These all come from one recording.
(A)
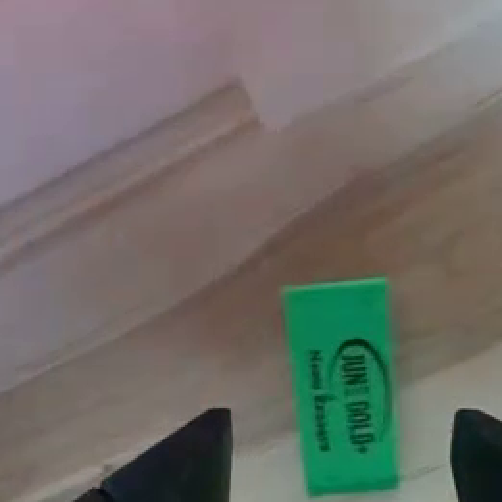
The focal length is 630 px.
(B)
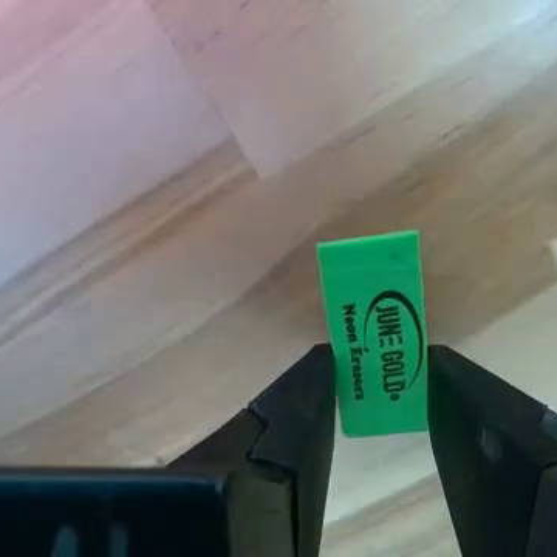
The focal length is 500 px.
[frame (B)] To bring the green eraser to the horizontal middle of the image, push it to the left.
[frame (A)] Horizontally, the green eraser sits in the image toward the right.
